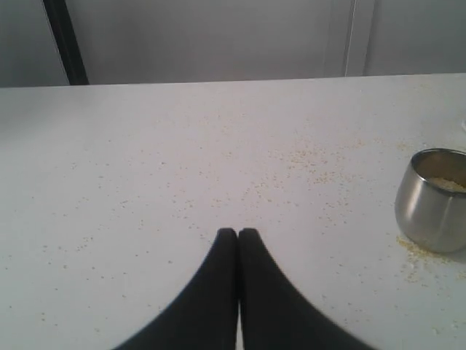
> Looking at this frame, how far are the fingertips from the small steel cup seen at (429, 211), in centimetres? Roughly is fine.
25
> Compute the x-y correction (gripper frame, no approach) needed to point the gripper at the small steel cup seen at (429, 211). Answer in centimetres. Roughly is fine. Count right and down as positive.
[17, 8]
